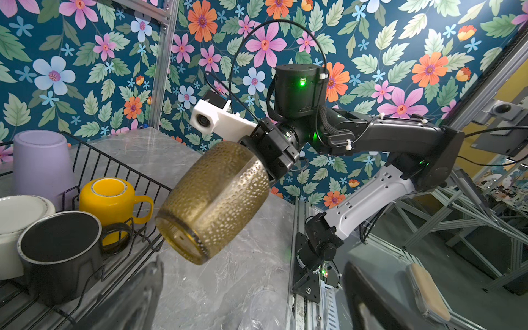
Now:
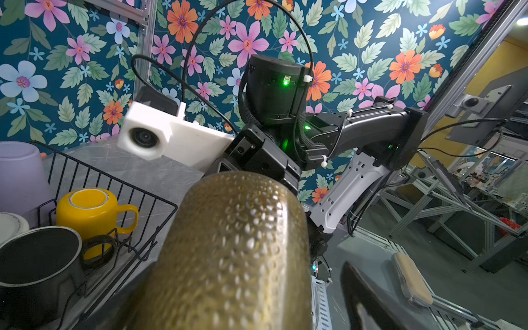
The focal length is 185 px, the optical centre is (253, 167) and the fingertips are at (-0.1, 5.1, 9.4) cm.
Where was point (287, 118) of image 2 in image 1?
[309, 110]
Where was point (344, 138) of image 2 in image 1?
[370, 135]
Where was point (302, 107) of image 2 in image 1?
[321, 100]
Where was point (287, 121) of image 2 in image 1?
[309, 113]
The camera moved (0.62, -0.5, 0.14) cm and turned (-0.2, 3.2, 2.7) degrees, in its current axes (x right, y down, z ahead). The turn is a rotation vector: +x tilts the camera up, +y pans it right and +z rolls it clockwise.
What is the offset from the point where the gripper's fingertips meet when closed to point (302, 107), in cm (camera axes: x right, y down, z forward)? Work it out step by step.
In image 1: (321, 100)
Lens distortion: small
Without the rotation = (321, 100) rotated by (0.2, -3.2, -2.7) degrees = (306, 98)
Shift in y = 98 - 107 = -9 px, too small to triangulate
Depth by eye ≈ 22.2 cm
Right of the camera ≈ 5.9 cm
Down from the camera ≈ -6.8 cm
From the fingertips = (right, down, depth) - fingertips = (5.9, -6.8, 22.2) - (-0.1, 5.1, 9.4) = (6.0, -11.9, 12.8) cm
Is that point where the fingertips would close? no
